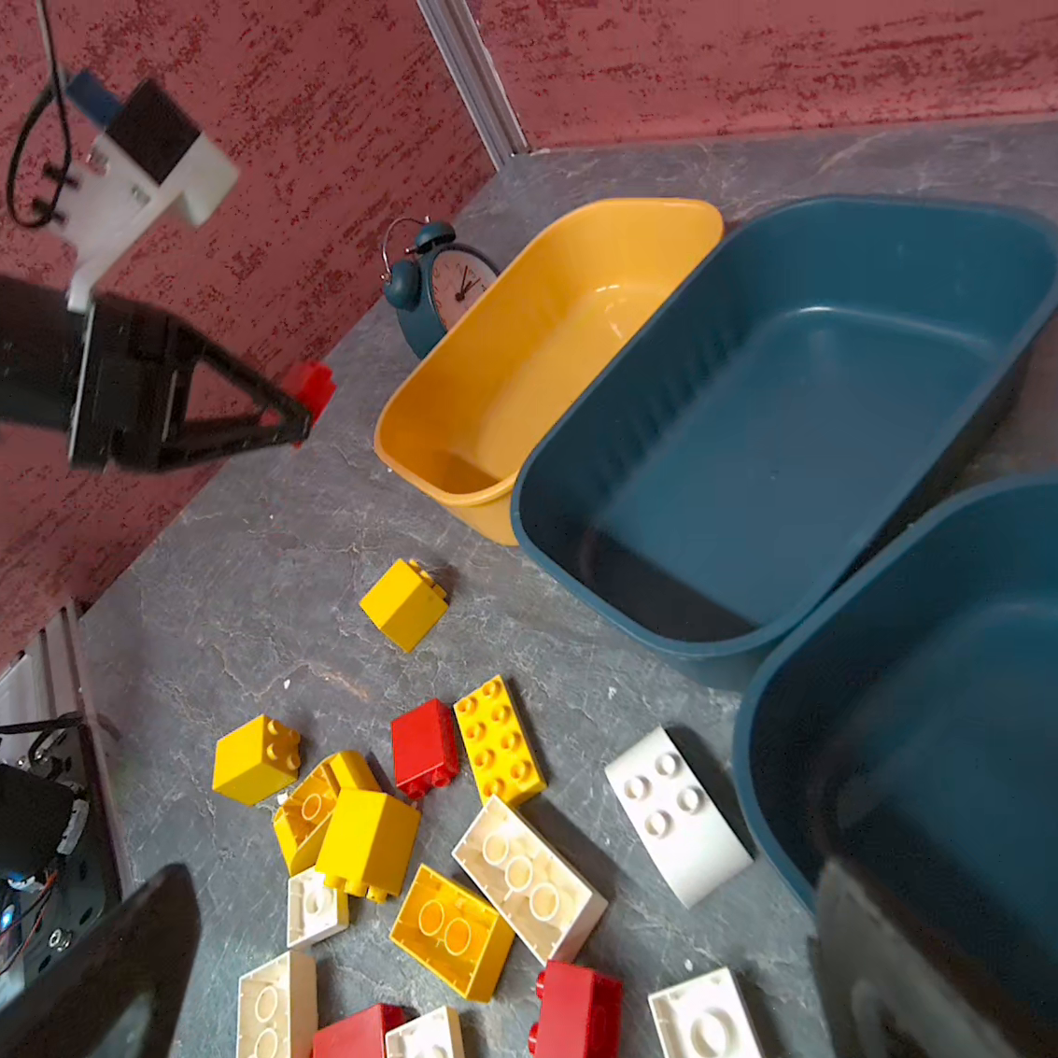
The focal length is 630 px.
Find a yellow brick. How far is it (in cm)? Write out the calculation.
Location: (454, 931)
Edge pixels: (402, 905), (502, 966)
Span in the image = √((502 − 402)² + (966 − 905)²) = 117 px
Actual span ≈ 5.3 cm
Depth = focal length × actual span ÷ span in the image = 630 × 5.3 ÷ 117 = 28.5 cm
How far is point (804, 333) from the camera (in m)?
0.375
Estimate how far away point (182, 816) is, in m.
0.427
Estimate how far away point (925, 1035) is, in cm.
6.6
